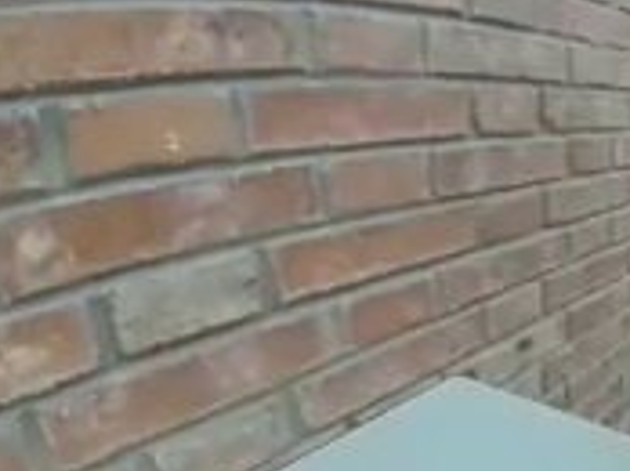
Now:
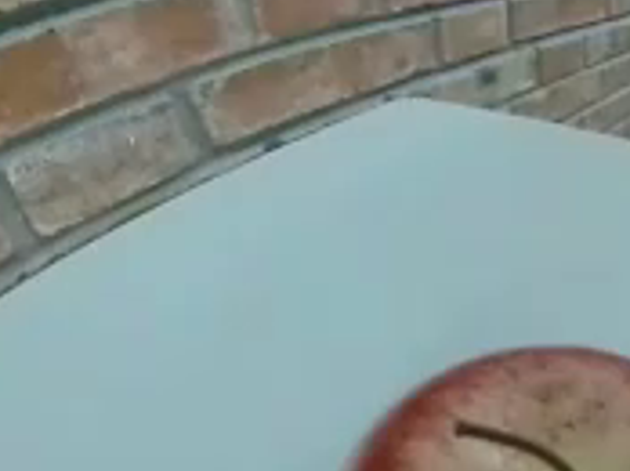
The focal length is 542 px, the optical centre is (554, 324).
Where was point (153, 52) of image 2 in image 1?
[269, 366]
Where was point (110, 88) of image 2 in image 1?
[236, 394]
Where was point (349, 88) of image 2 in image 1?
[413, 373]
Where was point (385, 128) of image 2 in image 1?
[438, 416]
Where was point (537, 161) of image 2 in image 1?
[558, 462]
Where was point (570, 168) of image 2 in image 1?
[583, 470]
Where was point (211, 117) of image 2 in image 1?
[308, 410]
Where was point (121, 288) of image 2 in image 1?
out of view
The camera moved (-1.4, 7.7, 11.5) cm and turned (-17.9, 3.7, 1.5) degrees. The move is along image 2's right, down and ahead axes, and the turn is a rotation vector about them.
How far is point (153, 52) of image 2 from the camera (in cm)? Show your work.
Match in image 1: (269, 366)
Lens distortion: too large to triangulate
Depth by eye ≈ 25.4 cm
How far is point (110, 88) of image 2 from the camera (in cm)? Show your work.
Match in image 1: (236, 394)
Lens distortion: too large to triangulate
Depth by eye ≈ 24.0 cm
